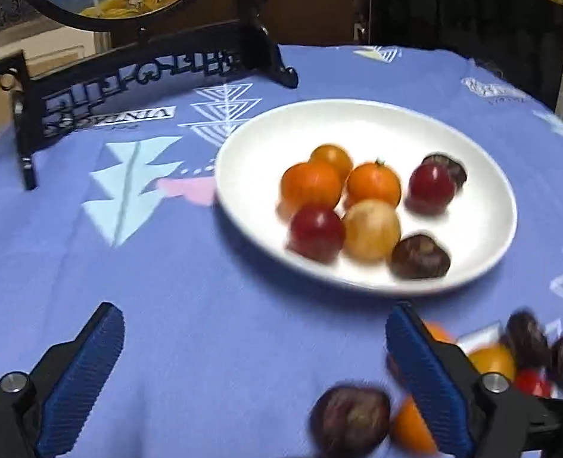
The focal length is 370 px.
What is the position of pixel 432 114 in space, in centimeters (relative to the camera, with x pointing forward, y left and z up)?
(44.0, -20.3, 14.9)

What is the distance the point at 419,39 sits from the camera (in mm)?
1076

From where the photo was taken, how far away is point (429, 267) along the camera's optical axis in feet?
0.725

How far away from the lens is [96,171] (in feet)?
1.118

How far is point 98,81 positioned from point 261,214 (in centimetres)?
28.9

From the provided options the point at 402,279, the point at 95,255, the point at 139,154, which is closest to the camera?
the point at 402,279

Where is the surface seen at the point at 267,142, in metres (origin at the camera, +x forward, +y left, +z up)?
(0.344, 0.013, 0.083)

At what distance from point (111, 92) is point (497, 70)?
53.29 inches

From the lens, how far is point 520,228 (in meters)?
0.288

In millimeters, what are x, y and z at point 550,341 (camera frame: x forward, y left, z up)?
(203, -195, -83)

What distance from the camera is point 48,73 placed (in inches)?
13.18

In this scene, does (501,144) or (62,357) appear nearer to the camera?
(62,357)

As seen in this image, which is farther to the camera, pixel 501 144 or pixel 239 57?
pixel 239 57

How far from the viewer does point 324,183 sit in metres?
0.258

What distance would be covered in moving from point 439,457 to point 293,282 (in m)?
0.149

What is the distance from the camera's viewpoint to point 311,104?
0.374 meters

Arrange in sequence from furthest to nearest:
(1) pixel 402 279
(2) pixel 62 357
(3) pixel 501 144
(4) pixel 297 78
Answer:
(4) pixel 297 78
(3) pixel 501 144
(1) pixel 402 279
(2) pixel 62 357

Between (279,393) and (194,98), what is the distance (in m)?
0.408

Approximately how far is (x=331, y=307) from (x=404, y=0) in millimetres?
1162

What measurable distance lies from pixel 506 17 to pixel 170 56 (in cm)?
128.3

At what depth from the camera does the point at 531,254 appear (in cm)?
26.5

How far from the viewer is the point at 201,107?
1.476ft

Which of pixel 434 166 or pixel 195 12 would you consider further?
pixel 195 12
